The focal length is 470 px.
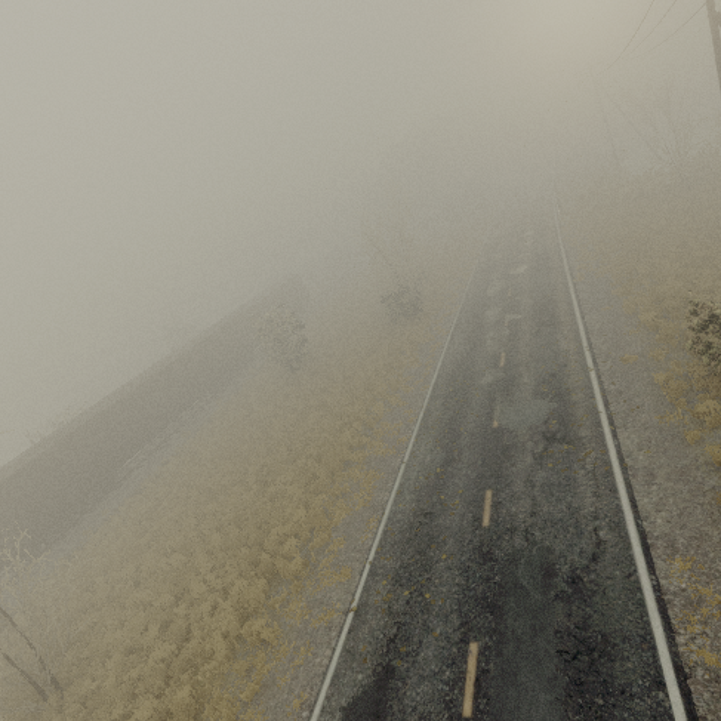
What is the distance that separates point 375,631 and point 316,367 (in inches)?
969

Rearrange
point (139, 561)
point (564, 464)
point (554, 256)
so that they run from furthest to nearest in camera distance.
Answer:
point (554, 256) > point (139, 561) > point (564, 464)

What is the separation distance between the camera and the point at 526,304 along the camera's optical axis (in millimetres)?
29026

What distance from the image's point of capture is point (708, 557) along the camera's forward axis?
448 inches

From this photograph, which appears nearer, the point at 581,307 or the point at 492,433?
the point at 492,433

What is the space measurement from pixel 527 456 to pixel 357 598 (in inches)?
278

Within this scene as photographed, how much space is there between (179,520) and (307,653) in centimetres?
1244

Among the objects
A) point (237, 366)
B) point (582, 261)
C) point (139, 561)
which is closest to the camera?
point (139, 561)

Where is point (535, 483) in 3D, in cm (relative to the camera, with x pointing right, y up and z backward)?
(525, -367, -1520)

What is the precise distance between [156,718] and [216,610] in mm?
3177

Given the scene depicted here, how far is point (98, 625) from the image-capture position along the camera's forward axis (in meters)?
18.3

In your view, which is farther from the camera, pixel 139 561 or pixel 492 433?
pixel 139 561

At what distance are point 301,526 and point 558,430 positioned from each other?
10083 millimetres

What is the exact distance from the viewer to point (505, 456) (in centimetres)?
1692

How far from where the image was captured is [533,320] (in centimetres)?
2639

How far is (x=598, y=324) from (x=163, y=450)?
28133mm

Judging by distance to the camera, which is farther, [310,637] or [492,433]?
[492,433]

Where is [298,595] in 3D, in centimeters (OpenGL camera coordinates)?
(-203, -736, -1552)

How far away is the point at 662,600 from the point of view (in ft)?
35.7

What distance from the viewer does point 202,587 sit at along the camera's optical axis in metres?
17.5
